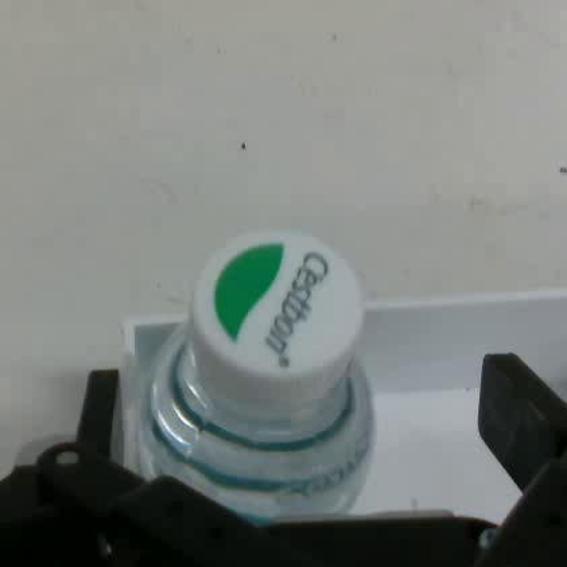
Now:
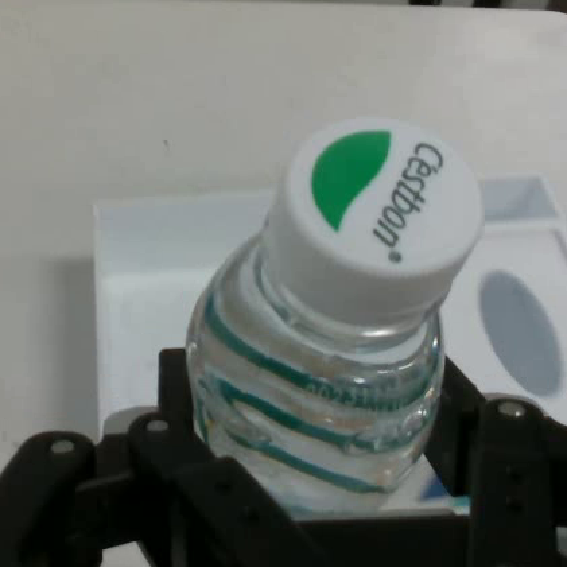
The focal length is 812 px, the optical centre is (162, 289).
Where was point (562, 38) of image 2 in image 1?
out of view
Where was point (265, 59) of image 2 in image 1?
out of view
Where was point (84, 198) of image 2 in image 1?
[106, 251]
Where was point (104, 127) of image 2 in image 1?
[139, 119]
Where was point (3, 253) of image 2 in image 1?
out of view
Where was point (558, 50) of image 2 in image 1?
out of view
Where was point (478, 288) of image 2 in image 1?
out of view
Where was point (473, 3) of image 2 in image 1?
out of view
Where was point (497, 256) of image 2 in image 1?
out of view
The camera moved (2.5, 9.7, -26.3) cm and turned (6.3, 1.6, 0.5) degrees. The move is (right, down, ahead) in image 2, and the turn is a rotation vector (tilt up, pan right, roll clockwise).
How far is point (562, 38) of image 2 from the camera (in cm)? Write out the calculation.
In image 1: out of view, so can't triangulate
Estimated depth: about 76.0 cm
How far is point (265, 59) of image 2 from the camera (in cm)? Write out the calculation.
In image 1: out of view, so can't triangulate
Estimated depth: about 74.1 cm
